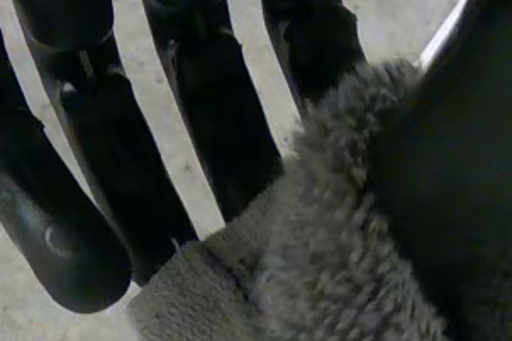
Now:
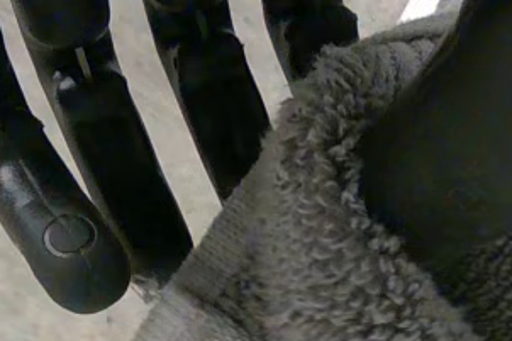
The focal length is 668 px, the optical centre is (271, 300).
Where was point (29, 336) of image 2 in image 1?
out of view
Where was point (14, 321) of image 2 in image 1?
out of view
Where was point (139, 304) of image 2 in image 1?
out of view
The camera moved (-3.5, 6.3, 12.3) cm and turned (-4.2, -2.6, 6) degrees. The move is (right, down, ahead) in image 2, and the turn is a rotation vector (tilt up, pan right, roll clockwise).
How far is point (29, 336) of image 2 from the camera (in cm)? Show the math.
In image 1: out of view, so can't triangulate
Depth ≈ 60.8 cm
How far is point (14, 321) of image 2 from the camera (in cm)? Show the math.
In image 1: out of view, so can't triangulate
Depth ≈ 60.5 cm
